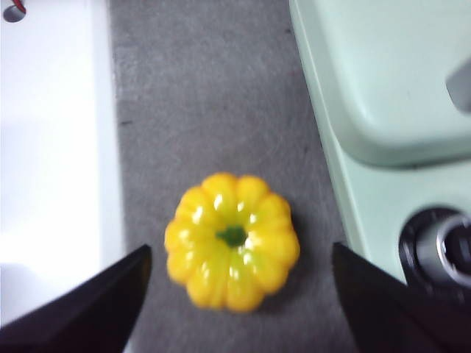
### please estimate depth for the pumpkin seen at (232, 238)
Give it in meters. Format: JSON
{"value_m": 0.189}

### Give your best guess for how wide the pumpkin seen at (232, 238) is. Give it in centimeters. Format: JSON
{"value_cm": 7.5}

